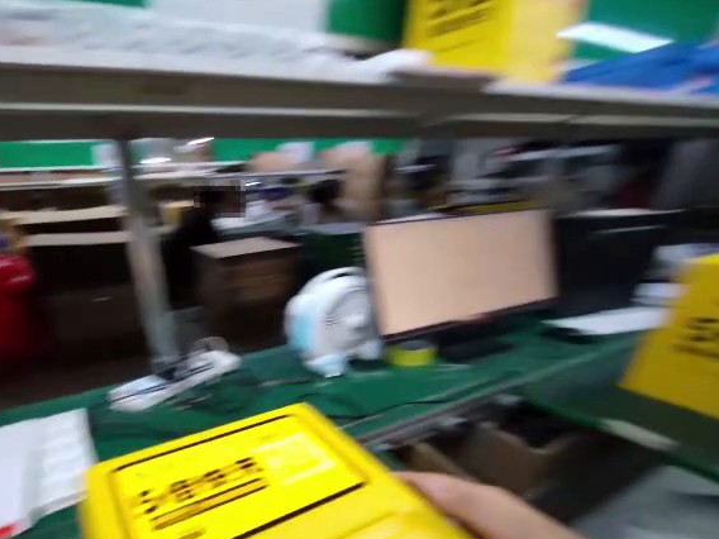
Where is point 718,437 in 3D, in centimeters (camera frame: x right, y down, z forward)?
(52.4, 34.1, 70.5)

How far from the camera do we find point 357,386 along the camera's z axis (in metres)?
0.809

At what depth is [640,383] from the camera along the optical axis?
798 millimetres

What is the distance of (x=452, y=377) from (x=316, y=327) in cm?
32.3

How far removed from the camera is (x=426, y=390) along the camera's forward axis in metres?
0.820

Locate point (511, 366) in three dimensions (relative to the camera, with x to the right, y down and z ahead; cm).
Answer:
(31.5, 28.1, 93.8)

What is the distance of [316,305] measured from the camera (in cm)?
81.2

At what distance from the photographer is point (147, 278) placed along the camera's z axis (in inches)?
29.18

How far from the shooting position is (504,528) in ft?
0.829

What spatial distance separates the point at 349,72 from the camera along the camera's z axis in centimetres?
60.5

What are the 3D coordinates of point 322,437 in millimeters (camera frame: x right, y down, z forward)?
(-31, 206, 351)

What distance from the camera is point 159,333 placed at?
2.596 feet

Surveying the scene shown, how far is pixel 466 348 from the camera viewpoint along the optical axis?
41.39 inches
